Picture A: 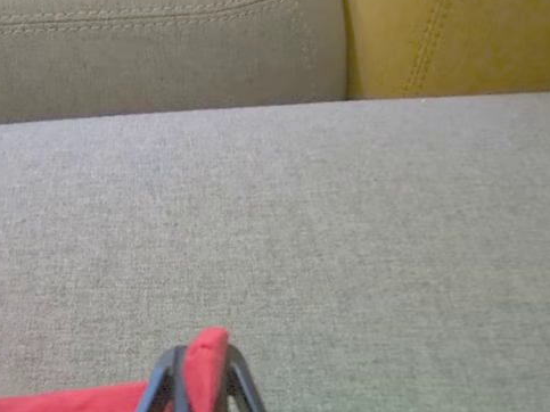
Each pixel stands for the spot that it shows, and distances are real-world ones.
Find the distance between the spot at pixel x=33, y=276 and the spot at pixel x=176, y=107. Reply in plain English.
It comes to 8.8 inches.

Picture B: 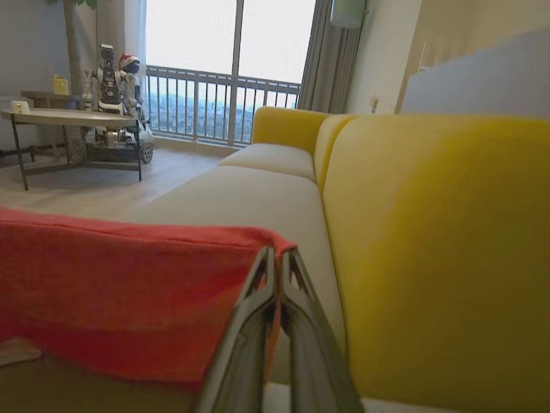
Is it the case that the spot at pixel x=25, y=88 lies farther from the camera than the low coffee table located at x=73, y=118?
yes

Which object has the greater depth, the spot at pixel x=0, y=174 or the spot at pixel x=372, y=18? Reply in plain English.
I think the spot at pixel x=372, y=18.

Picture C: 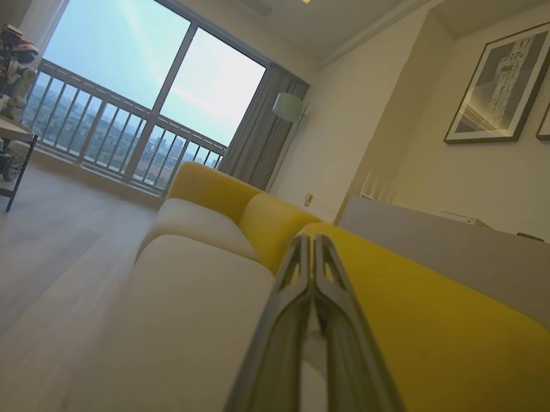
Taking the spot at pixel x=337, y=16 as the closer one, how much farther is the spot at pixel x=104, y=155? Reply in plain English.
26.3 inches, approximately.

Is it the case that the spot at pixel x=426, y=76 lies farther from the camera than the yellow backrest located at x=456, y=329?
yes

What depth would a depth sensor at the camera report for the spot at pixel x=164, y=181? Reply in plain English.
Estimated at 144.3 inches.

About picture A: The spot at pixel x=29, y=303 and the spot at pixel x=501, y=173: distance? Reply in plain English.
Roughly 6.7 inches in a straight line.

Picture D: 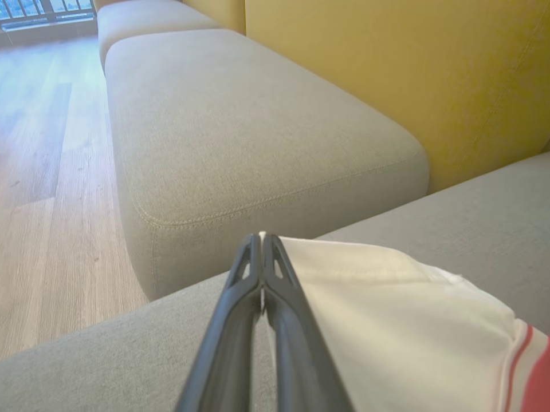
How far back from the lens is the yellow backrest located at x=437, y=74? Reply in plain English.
21.4 inches, roughly.

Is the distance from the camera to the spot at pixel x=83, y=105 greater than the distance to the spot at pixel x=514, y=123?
yes

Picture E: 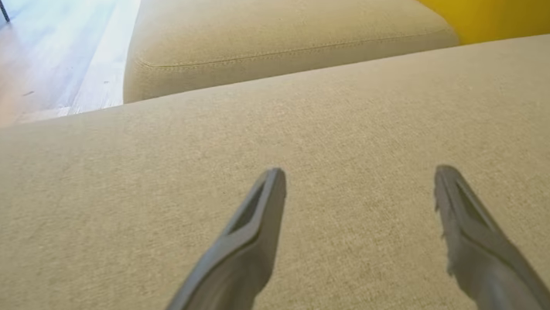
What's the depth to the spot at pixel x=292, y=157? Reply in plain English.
Depth: 10.5 inches.

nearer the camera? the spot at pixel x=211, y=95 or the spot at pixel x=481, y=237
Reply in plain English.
The spot at pixel x=481, y=237.

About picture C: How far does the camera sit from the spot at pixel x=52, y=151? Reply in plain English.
That's 130.2 inches.

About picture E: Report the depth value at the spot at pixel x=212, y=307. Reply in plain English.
It's 2.8 inches away.

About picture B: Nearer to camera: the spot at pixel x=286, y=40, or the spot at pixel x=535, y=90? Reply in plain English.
I'd say the spot at pixel x=535, y=90.

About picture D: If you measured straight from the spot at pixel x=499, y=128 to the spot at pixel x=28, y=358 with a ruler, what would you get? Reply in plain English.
29.5 inches

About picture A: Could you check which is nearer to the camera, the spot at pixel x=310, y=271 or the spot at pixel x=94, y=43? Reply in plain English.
Closer: the spot at pixel x=310, y=271

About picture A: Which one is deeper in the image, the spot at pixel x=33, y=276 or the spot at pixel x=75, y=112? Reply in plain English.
The more distant is the spot at pixel x=75, y=112.

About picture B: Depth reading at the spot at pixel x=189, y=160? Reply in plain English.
The camera is 128.4 inches from the spot at pixel x=189, y=160.

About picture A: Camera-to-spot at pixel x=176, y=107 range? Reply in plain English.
Somewhere near 15.2 inches.

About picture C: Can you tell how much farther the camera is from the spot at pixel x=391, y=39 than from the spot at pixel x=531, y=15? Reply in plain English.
30.8 inches more distance.

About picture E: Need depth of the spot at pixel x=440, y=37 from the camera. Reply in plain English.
It's about 24.7 inches away.

